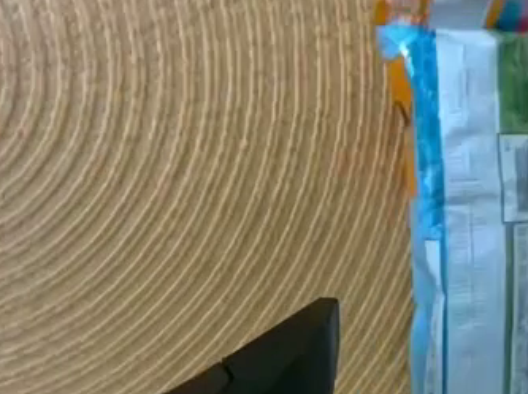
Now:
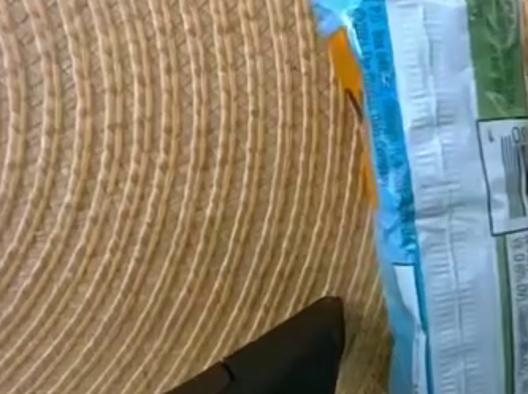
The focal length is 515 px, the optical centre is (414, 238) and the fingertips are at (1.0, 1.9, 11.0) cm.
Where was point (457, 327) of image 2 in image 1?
[469, 292]
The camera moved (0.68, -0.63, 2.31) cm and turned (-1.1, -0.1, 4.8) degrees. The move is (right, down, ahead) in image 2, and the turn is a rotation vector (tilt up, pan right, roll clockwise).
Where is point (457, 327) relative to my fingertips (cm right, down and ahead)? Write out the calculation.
In image 1: (469, 292)
Lens distortion: small
With the camera's turn undone = (469, 292) rotated by (1.1, 0.1, -4.8) degrees = (474, 277)
Shift in y = 277 - 327 = -50 px
Pixels from centre = 277 - 238 = 39 px
Depth = (focal length * move down - pixels from centre * move ahead) / shift = (515 * (-0.63) - 39 * 2.31) / (-50) = (-324.45 - 90.09) / (-50) = -414.54 / (-50) = 8.3 cm
Right of the camera = (x - centre x) * depth / focal length = (457 - 414) * 8.3 / 515 = 0.7 cm
Down from the camera = (y - centre y) * depth / focal length = (327 - 238) * 8.3 / 515 = 1.4 cm
Offset = (right, down, depth) - fingertips = (0.7, 1.4, 8.3) - (1.0, 1.9, 11.0) = (-0.3, -0.5, -2.7) cm
Between the fingers? maybe
